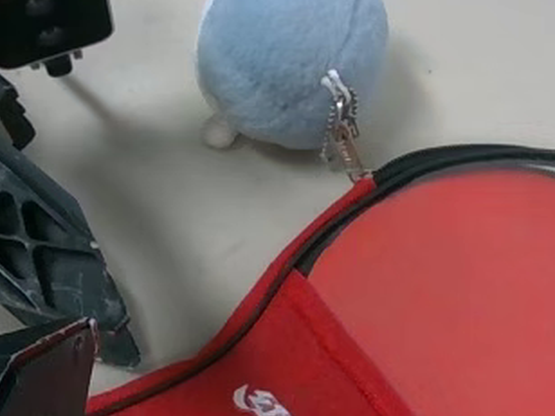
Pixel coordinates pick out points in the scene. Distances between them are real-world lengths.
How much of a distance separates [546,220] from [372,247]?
71mm

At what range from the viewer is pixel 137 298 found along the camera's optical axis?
0.245 m

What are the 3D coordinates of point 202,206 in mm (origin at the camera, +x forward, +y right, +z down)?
(272, -29, 0)

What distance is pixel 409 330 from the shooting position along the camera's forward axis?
241 millimetres

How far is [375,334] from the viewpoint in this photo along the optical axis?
0.783 ft

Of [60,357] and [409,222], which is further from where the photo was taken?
[409,222]

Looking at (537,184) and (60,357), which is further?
(537,184)

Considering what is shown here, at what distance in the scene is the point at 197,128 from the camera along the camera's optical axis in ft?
0.971

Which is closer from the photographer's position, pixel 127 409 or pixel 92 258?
pixel 92 258

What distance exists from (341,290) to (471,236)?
5.6 centimetres

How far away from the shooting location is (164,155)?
286 mm

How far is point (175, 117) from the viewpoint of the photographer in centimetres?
29.8

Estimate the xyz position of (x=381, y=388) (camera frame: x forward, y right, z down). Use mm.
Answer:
(223, 33, 57)

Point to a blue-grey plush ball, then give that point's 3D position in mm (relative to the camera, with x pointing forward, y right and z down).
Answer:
[289, 35], at (250, 4, -59)

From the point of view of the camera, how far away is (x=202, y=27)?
263 mm

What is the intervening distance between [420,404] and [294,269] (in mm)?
61

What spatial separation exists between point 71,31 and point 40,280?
0.095 meters

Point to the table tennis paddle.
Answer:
(527, 283)

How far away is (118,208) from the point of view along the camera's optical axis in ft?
0.876
